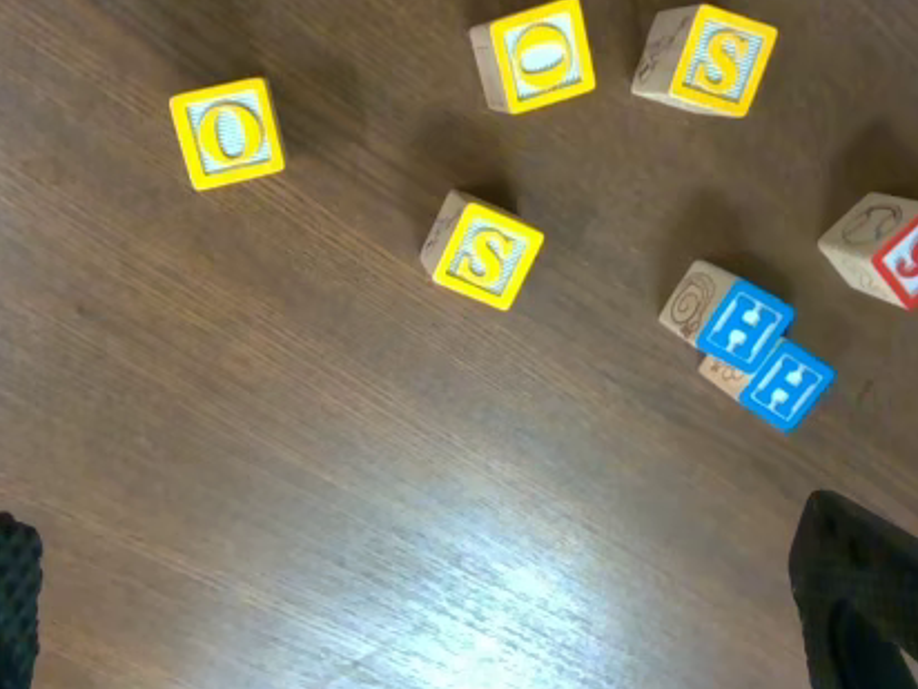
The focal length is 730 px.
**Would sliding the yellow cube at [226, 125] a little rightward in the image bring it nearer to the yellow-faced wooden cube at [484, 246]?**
Yes.

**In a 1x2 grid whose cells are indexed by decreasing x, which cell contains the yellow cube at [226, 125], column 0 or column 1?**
Column 1.

